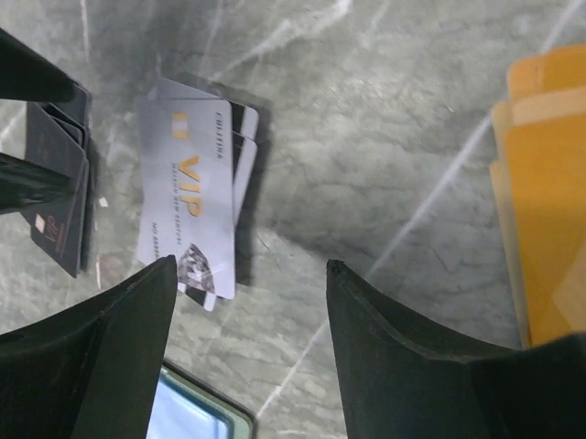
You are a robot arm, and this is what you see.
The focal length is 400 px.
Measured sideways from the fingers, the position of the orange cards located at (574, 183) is 8.6 centimeters to the right.
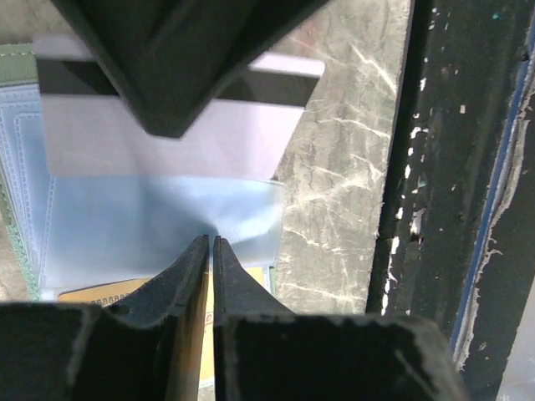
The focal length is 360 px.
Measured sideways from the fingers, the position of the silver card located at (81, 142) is 4.2 centimeters to the left.
